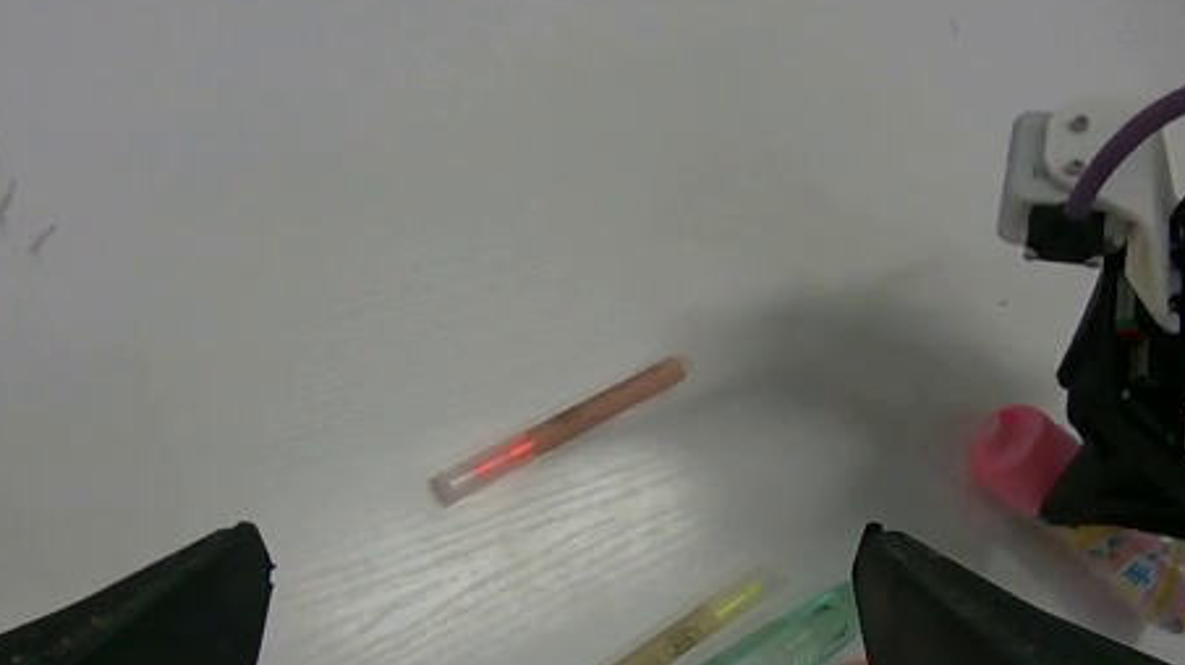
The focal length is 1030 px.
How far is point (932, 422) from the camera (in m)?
0.473
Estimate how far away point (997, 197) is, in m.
0.531
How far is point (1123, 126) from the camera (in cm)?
32.0
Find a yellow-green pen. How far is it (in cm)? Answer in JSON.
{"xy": [741, 595], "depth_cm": 41.1}
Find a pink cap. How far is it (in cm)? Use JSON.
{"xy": [1021, 449], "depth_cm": 45.7}
